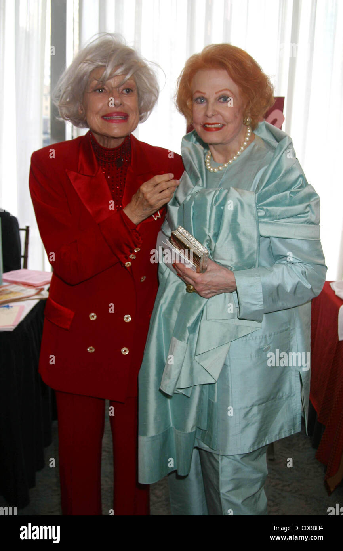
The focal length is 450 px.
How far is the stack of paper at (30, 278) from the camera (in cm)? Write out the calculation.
Endpoints: (2, 274), (50, 280)
Actual size ≈ 27.0 cm
Size in pixels = sqrt((50 - 2)^2 + (280 - 274)^2) = 48 px
Depth = focal length * actual size / size in pixels = 450 * 27.0 / 48 = 253.1 cm
